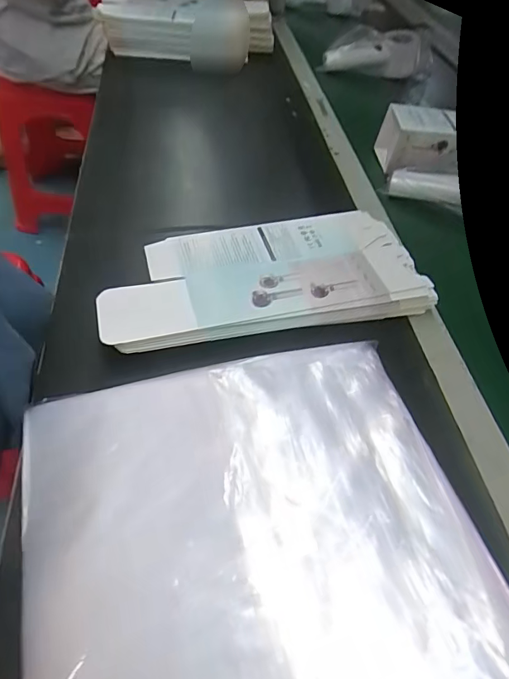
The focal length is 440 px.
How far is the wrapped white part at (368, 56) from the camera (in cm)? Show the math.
Endpoints: (326, 49), (432, 60)
Physical span ≈ 17.4 cm
Span in pixels = √((432 − 326)² + (60 − 49)²) = 107 px
Depth = focal length × physical span / span in pixels = 440 × 17.4 / 107 = 71.6 cm
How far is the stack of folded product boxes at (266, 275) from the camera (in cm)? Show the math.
Endpoints: (96, 325), (431, 282)
Physical span ≈ 29.1 cm
Span in pixels = √((431 − 96)² + (325 − 282)²) = 338 px
Depth = focal length × physical span / span in pixels = 440 × 29.1 / 338 = 37.9 cm
